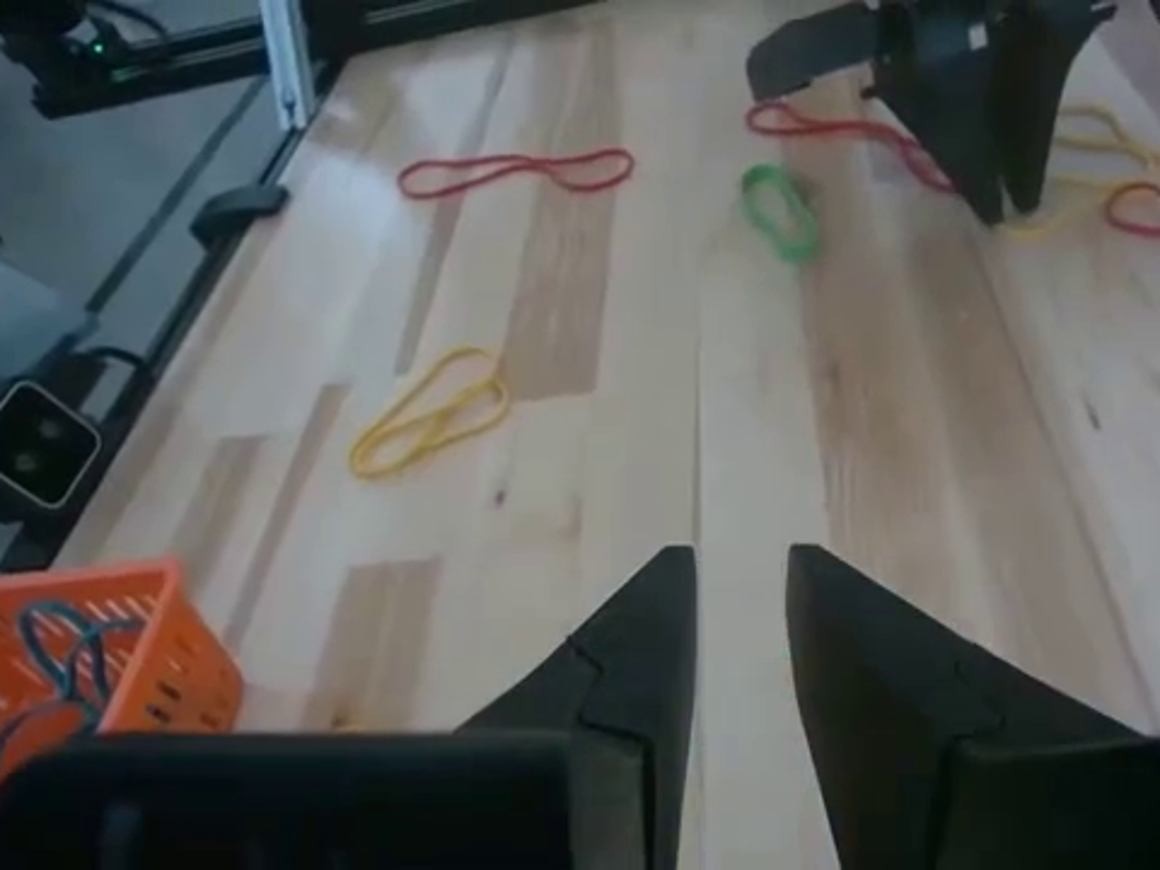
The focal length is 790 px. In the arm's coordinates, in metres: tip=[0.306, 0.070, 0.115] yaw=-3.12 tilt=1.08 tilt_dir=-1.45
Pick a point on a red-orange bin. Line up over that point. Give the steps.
Red-orange bin: pixel (37, 665)
Where the gripper would land: (796, 830)
Error right in the image ≈ -0.248 m
Error up in the image ≈ 0.057 m
Image right, in the arm's axes = (cos(yaw), sin(yaw)) = (cos(-3.12), sin(-3.12)) = (-1.000, -0.022)
Image up, in the arm's axes = (-sin(yaw), cos(yaw)) = (0.022, -1.000)
Move = error right × image right + error up × image up = -0.248 × (-1.000, -0.022) + 0.057 × (0.022, -1.000) = (0.249, -0.052) m
Goal = tip + move = (0.306, 0.070) + (0.249, -0.052) = (0.555, 0.018) m
Length of the move = √(0.249² + (-0.052)²) = 0.254 m
Lined up before the move (within 0.02 m)? 0.254 ≥ 0.02, so no
